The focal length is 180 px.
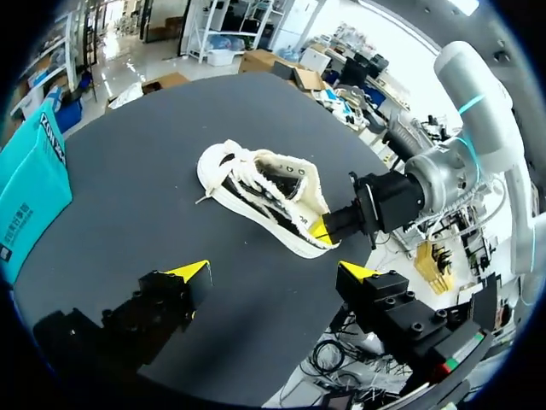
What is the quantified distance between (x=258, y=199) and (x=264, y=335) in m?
0.20

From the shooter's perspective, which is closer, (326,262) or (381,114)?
(326,262)

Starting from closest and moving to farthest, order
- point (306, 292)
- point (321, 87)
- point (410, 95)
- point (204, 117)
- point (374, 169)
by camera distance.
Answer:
point (306, 292) → point (204, 117) → point (374, 169) → point (321, 87) → point (410, 95)

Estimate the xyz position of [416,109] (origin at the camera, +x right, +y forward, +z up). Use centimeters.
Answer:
(336.0, 286.5, 214.4)

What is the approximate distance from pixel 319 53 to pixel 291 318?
414.9 centimetres

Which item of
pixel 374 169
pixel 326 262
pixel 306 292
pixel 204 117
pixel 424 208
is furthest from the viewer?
pixel 374 169

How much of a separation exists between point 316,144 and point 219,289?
41.4 centimetres

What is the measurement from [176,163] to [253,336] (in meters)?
0.31

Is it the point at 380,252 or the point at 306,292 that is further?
the point at 380,252

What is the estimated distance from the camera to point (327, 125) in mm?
552

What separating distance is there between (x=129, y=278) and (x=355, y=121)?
145.4 cm

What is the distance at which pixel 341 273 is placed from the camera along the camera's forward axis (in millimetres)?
101

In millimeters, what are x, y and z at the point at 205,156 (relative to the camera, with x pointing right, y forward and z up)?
(-111, 268, 70)

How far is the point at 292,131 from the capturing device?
0.46 meters

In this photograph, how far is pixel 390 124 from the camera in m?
1.03

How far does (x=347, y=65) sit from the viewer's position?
92.75 inches

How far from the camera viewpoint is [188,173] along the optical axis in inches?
11.24

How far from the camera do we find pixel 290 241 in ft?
0.85

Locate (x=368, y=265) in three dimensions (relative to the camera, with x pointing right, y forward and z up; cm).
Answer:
(79.2, 130.1, -54.6)

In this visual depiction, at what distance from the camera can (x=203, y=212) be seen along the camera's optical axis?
0.26 meters

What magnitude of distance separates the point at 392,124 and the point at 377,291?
4.473 feet

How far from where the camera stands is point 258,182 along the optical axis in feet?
0.72

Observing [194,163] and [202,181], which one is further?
[194,163]
